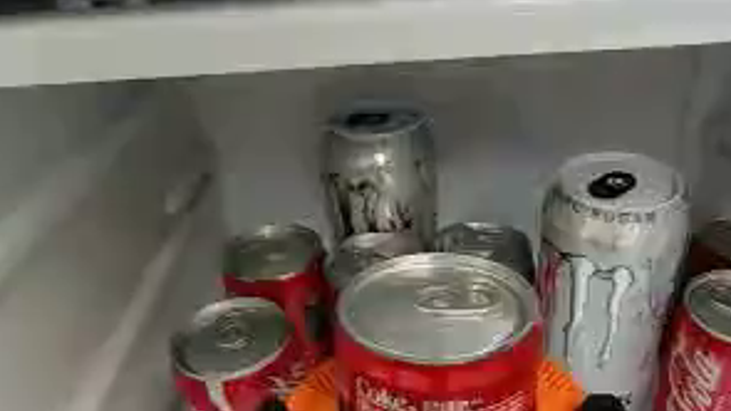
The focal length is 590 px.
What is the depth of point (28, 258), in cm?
23.3
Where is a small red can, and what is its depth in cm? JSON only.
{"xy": [234, 352], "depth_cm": 25.9}
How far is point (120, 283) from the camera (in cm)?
30.5
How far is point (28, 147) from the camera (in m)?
0.235
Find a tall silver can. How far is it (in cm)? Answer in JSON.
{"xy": [615, 214], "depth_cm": 24.8}
